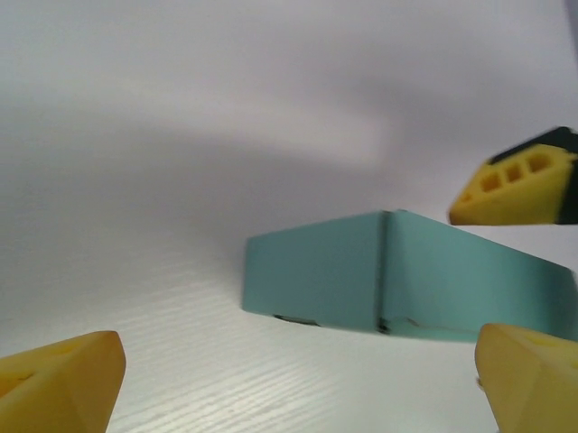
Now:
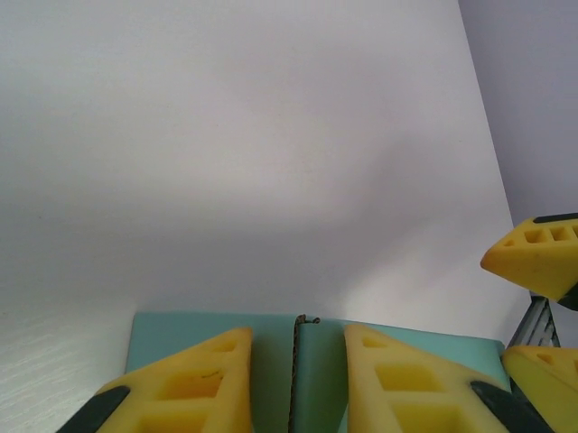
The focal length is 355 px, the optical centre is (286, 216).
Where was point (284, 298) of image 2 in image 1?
[358, 212]
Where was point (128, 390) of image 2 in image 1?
on the gripper
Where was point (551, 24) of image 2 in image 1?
out of view
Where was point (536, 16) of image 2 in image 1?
out of view
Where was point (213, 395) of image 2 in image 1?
on the gripper
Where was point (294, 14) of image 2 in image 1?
out of view
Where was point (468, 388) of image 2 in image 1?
on the gripper
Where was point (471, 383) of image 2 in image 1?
on the gripper
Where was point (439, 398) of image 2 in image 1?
on the gripper
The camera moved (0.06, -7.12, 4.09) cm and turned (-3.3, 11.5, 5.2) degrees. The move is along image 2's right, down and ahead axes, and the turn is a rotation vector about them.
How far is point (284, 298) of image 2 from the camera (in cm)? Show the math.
Same point in image 1: (358, 212)
Lens distortion: small
Corrected for the turn = (358, 212) rotated by (3.3, -11.5, -5.2) degrees = (284, 189)
Shift in y = 189 - 298 = -109 px
Pixels from centre = 189 - 216 = -27 px
Depth = (focal length · move down - pixels from centre · move ahead) / shift = (355 · (-7.12) - (-27) · 4.09) / (-109) = (-2527.6 - (-110.43)) / (-109) = -2417.17 / (-109) = 22.2 cm
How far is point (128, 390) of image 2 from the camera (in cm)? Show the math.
Same point in image 1: it moves with the camera, so can't triangulate
Depth by eye ≈ 6.4 cm
